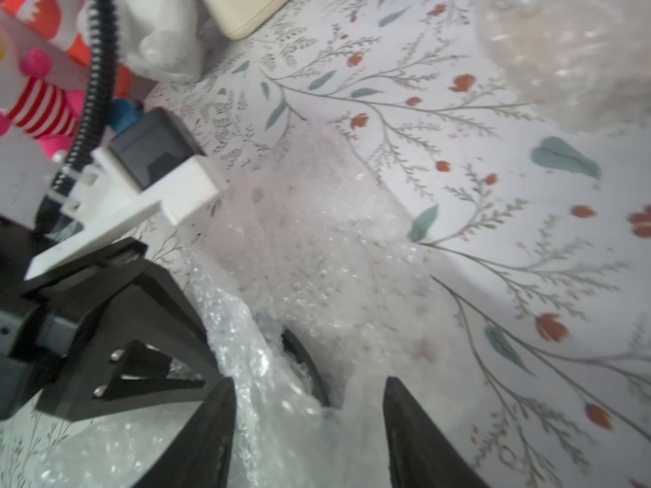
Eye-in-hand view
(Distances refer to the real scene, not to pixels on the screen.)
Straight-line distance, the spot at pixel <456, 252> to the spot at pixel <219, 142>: 269 mm.
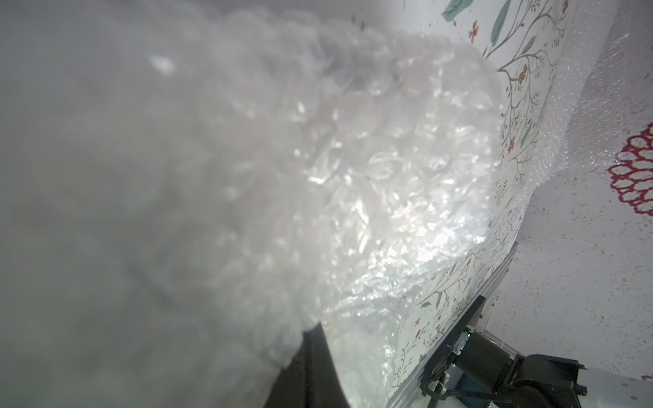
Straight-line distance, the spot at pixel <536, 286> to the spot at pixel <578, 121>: 373 mm.
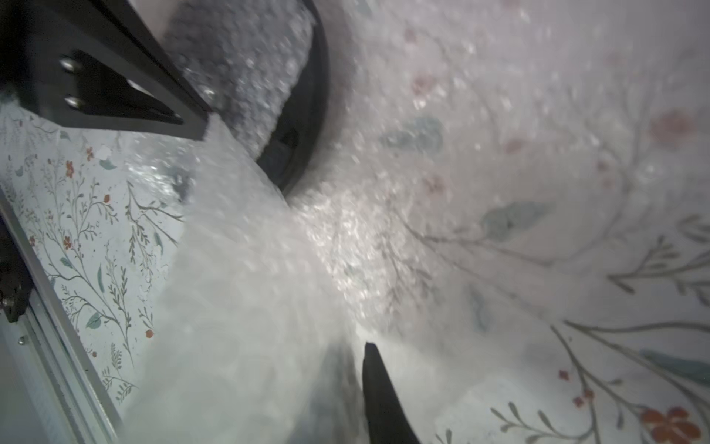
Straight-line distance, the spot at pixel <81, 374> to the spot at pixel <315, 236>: 338 mm.
